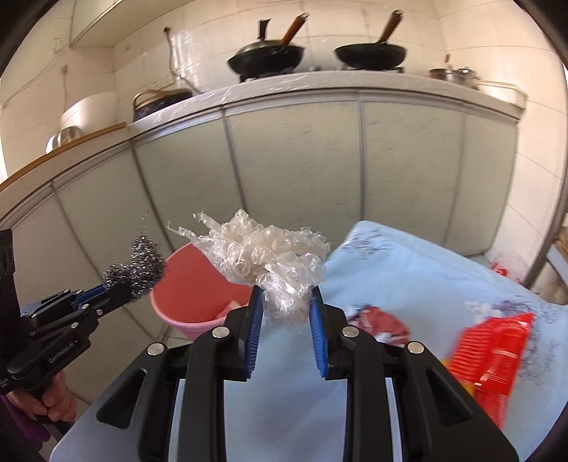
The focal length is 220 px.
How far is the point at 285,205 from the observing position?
2.375 feet

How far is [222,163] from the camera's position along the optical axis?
0.649 m

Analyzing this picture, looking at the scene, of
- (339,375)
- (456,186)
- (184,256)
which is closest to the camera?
(339,375)

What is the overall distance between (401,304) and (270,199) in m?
0.554

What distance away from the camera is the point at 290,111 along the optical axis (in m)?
0.550

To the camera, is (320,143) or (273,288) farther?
(320,143)

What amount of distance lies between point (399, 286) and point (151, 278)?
0.956 ft

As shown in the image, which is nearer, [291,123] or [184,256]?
[184,256]

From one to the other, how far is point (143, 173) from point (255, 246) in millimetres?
792

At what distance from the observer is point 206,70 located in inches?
35.58

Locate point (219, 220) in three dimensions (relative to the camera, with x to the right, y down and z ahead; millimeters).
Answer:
(-237, -52, 773)

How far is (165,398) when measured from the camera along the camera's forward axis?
0.153ft

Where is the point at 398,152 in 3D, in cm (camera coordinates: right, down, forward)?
(35.7, -25.7, 58.7)

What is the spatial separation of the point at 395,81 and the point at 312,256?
637 mm

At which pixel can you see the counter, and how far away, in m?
[408, 277], 0.269 m

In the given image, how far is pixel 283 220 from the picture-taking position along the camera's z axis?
0.757 m

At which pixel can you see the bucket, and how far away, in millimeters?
(185, 281), 398 millimeters

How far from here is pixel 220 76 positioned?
3.056 feet

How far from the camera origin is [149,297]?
68.2 cm
